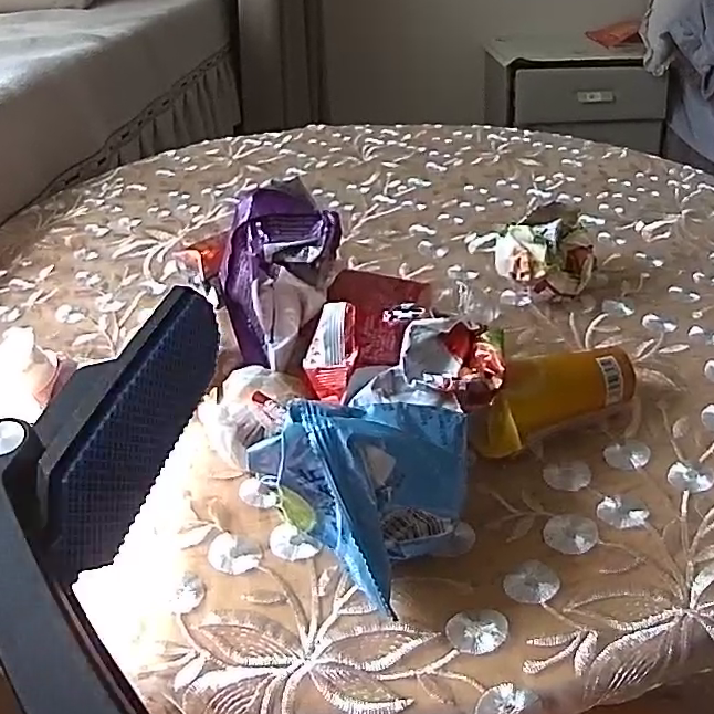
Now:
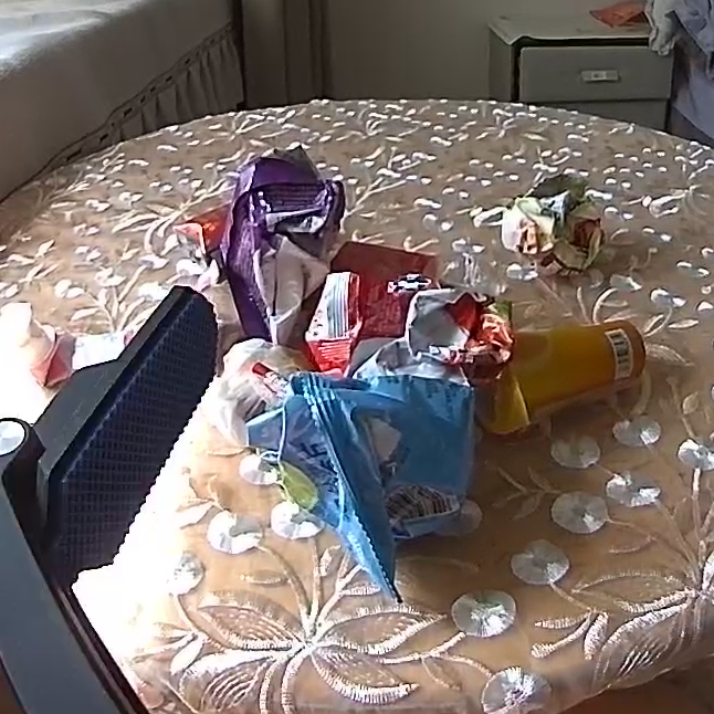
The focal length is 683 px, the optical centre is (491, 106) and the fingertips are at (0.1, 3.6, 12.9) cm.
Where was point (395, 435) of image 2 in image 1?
[390, 461]
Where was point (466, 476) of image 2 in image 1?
[460, 499]
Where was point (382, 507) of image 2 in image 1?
[378, 530]
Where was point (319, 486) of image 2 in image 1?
[317, 510]
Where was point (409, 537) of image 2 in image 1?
[404, 558]
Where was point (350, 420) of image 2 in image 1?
[347, 447]
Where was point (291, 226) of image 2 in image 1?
[288, 256]
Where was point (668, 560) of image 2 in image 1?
[656, 580]
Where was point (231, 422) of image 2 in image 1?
[231, 446]
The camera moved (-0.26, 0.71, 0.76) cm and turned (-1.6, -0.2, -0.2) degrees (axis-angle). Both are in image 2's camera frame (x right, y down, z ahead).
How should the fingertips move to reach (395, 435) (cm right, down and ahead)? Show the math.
Same point in image 1: (390, 461)
Lens distortion: too large to triangulate
Estimated depth ~ 22.1 cm
Right of the camera ~ -3.4 cm
Down from the camera ~ 11.7 cm
Offset = (right, down, depth) - fingertips = (-3.4, 11.7, 22.1) - (0.1, 3.6, 12.9) = (-3.5, 8.1, 9.2) cm
Between the fingers? no
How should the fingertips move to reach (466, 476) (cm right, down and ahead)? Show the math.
Same point in image 1: (460, 499)
Lens distortion: too large to triangulate
Estimated depth ~ 23.8 cm
Right of the camera ~ -0.9 cm
Down from the camera ~ 14.4 cm
Offset = (right, down, depth) - fingertips = (-0.9, 14.4, 23.8) - (0.1, 3.6, 12.9) = (-1.0, 10.8, 10.9) cm
Between the fingers? no
